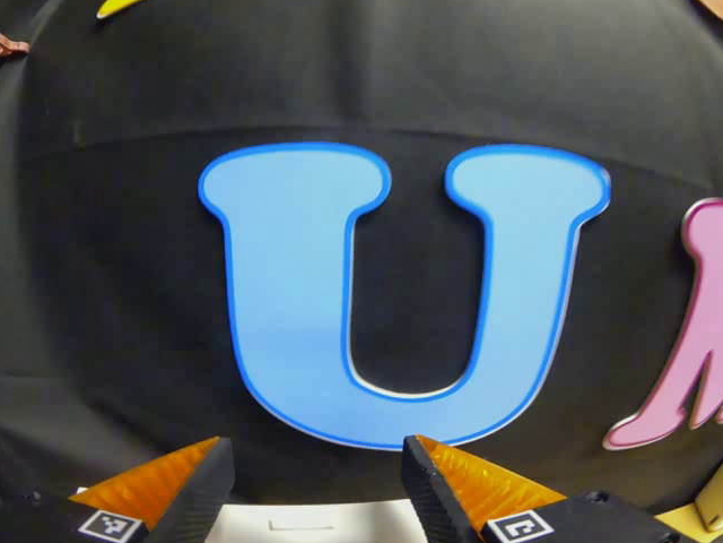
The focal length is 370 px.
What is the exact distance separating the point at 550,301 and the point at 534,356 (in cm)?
5.6

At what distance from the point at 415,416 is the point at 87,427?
0.516 m

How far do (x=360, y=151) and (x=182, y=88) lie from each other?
20.8 cm

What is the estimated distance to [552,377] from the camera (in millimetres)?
279

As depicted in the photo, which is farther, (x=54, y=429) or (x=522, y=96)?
(x=54, y=429)

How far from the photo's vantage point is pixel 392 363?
0.302 metres

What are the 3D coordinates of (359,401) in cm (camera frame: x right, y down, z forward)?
(0.1, 13.4, 31.1)

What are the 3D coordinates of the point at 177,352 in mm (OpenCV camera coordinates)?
(-203, 103, 357)

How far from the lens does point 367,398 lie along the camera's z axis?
0.309 m

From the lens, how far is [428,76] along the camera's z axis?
25.5 centimetres

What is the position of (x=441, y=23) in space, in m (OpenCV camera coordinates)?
(0.079, -0.248, 0.244)

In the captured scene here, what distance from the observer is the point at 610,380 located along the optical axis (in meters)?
0.270

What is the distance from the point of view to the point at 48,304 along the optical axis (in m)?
0.381

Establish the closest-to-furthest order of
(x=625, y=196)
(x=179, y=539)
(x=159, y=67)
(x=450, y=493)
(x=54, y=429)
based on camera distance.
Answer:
(x=179, y=539), (x=450, y=493), (x=625, y=196), (x=159, y=67), (x=54, y=429)

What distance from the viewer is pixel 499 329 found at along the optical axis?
0.278 meters

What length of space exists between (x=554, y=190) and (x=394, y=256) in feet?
0.469

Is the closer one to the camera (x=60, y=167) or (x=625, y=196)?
(x=625, y=196)

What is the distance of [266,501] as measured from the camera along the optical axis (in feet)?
1.280

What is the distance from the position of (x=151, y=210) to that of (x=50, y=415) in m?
0.439

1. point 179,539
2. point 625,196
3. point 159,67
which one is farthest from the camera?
point 159,67

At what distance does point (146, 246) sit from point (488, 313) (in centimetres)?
34.1

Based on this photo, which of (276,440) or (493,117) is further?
(276,440)

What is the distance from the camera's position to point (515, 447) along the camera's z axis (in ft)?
0.988
